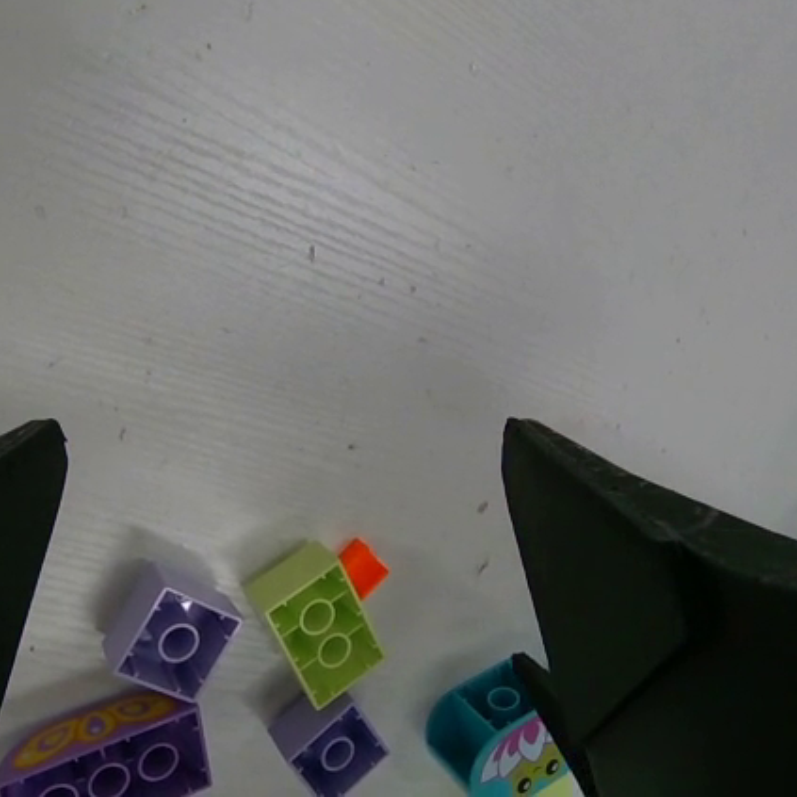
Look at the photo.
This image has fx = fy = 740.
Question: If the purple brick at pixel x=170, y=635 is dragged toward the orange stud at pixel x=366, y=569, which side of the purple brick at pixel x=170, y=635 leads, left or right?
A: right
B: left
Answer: A

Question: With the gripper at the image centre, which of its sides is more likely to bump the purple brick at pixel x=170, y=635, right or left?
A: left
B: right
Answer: A

